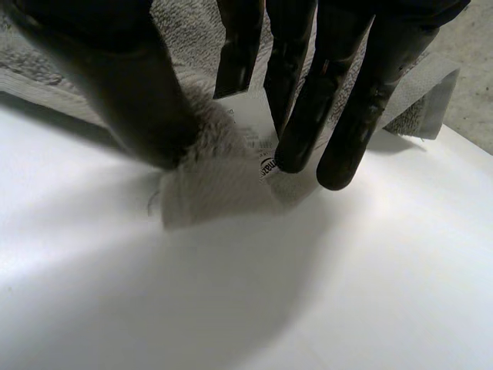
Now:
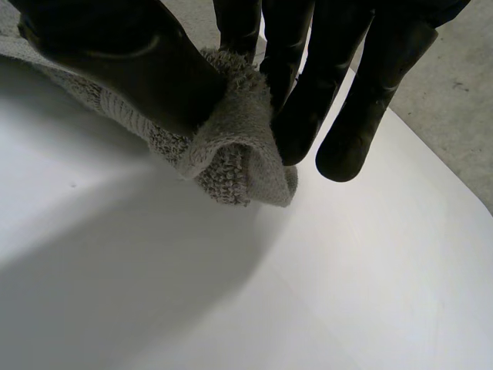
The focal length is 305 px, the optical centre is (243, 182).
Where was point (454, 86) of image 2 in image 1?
out of view
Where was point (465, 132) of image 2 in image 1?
out of view
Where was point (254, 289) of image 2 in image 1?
out of view
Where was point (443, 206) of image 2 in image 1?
out of view
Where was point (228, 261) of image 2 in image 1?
out of view
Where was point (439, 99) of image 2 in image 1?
out of view
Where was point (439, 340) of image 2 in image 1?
out of view
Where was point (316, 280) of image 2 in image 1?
out of view
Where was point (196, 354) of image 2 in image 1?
out of view
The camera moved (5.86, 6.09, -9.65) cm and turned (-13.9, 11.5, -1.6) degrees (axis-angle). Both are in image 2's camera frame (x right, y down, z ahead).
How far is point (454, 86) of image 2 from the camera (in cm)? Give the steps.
Same point in image 1: out of view, so can't triangulate
Depth ≈ 55.0 cm
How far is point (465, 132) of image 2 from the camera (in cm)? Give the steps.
Same point in image 1: out of view, so can't triangulate
Depth ≈ 56.7 cm
